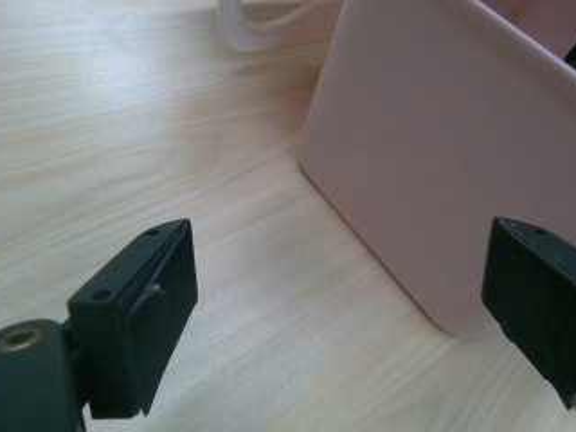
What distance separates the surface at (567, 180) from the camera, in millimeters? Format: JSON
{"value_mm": 137}

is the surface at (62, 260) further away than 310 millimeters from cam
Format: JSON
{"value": false}

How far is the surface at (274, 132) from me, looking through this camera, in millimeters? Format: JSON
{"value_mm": 277}

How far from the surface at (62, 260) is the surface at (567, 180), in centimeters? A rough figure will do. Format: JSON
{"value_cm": 22}

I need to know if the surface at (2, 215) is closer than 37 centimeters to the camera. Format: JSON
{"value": true}

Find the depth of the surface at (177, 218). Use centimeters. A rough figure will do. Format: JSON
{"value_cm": 22}

